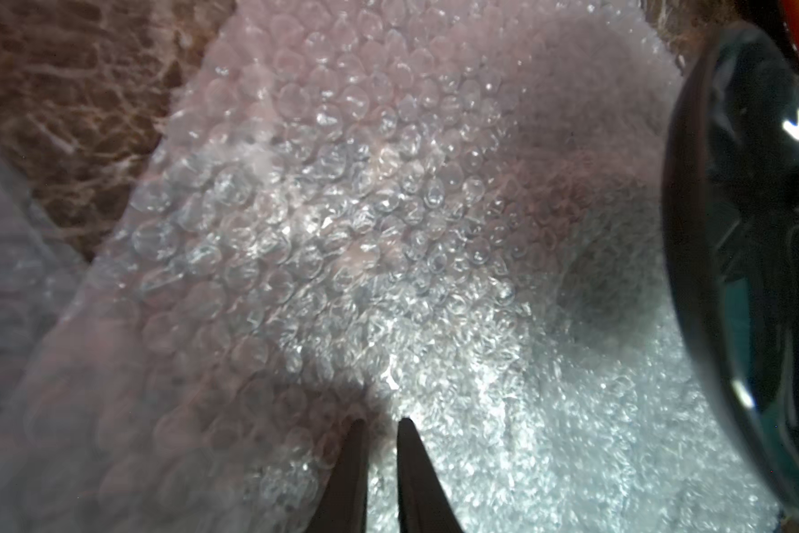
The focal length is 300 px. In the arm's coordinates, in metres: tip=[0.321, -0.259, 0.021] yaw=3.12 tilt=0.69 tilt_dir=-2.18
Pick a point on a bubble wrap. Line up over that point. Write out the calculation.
Bubble wrap: pixel (383, 247)
Spot straight below the gripper: (375, 429)
Gap right in the picture ≈ 0.002 m
Gap up in the picture ≈ 0.056 m
Picture right, in the arm's axes = (cos(yaw), sin(yaw)) = (cos(3.12), sin(3.12)) = (-1.000, 0.022)
Picture up, in the arm's axes = (-sin(yaw), cos(yaw)) = (-0.022, -1.000)
Move = gap right * picture right + gap up * picture up = 0.002 * (-1.000, 0.022) + 0.056 * (-0.022, -1.000) = (-0.003, -0.056) m
Target = tip + move = (0.321, -0.259) + (-0.003, -0.056) = (0.318, -0.315) m
Distance to move = sqrt((-0.003)^2 + (-0.056)^2) = 0.056 m
Lined up before moving (within 0.02 m)? 0.056 >= 0.02, so no
